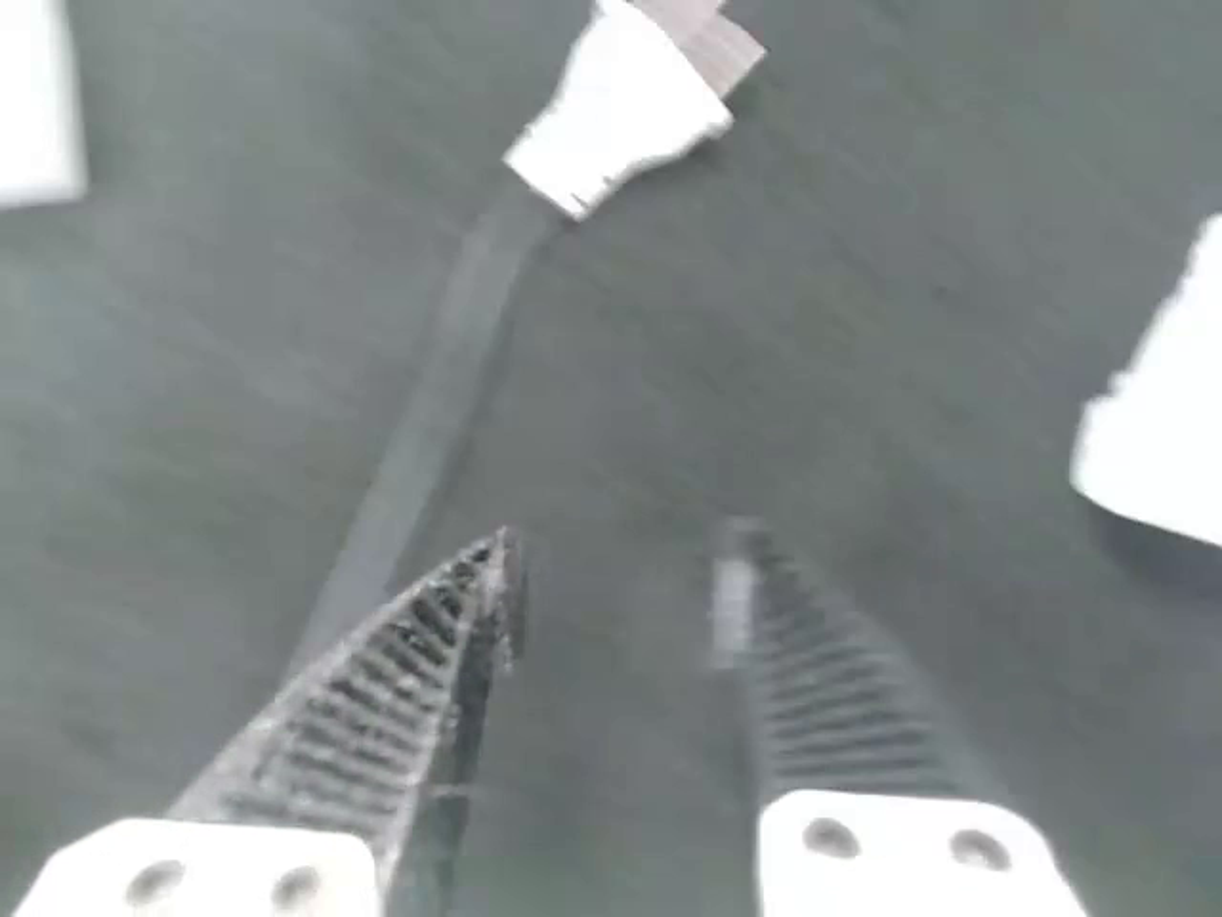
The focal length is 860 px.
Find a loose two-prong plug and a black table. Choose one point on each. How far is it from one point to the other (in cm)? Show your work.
Loose two-prong plug: pixel (621, 96), depth ≈ 17.8 cm
Black table: pixel (919, 287), depth ≈ 18.4 cm
Offset across the image ≈ 7.4 cm
Depth offset = 18.4 - 17.8 = 0.6 cm
Straight-line distance = sqrt(offset across the image^2 + depth offset^2) = sqrt(7.4^2 + 0.6^2) = 7.4 cm
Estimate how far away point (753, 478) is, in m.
0.184
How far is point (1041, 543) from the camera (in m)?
0.182
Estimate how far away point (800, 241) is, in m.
0.185
